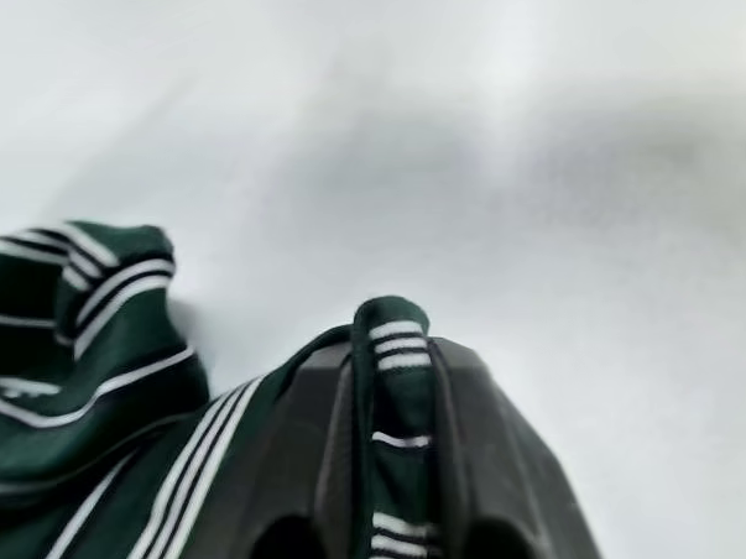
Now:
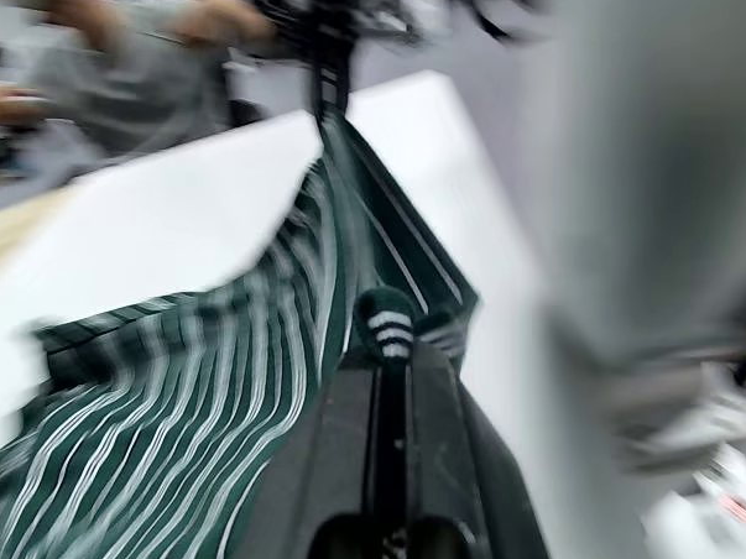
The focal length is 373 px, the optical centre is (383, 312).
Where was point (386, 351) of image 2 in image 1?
on the gripper
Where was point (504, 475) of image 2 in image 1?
on the gripper
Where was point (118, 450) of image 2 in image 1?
out of view
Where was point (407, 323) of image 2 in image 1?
on the gripper
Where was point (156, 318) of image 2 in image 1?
out of view
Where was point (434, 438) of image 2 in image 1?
on the gripper
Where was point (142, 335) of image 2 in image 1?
out of view
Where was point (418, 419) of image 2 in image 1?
on the gripper
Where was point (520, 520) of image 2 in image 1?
on the gripper
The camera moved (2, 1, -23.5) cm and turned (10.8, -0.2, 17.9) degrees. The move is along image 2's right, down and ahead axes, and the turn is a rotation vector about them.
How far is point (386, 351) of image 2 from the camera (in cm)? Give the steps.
In image 1: it moves with the camera, so can't triangulate
Depth ≈ 7.7 cm
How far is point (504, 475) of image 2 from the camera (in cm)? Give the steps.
In image 1: it moves with the camera, so can't triangulate
Depth ≈ 5.9 cm
